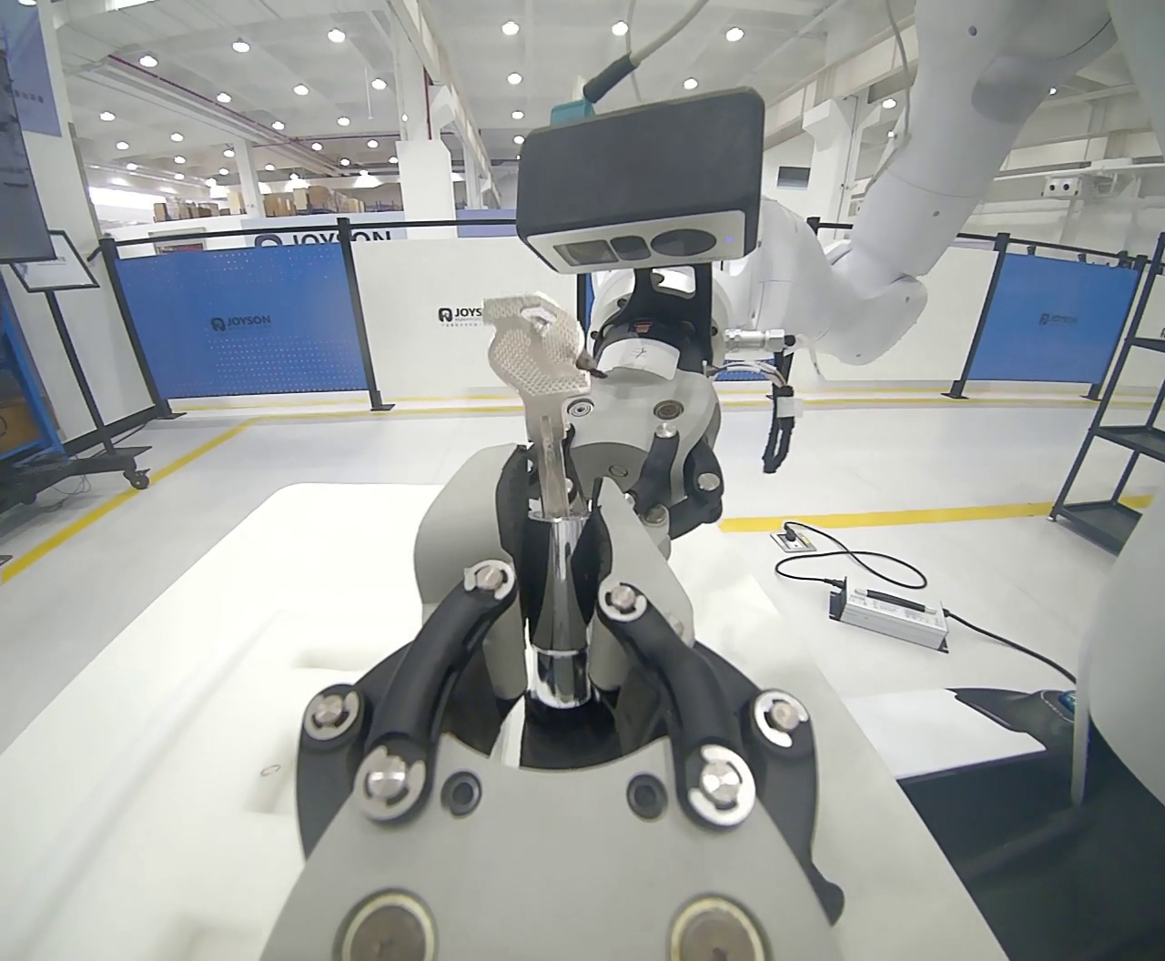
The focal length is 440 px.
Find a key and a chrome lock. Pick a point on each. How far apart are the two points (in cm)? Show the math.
Key: at (532, 350), depth ≈ 11.8 cm
Chrome lock: at (557, 601), depth ≈ 11.7 cm
Gap across the image ≈ 6.8 cm
Depth gap = 11.8 − 11.7 = 0.1 cm
Total distance = √(gap across the image² + depth gap²) = √(6.8² + 0.1²) = 6.8 cm
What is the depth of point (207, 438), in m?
2.613
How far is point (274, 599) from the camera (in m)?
0.405
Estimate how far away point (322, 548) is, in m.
0.484
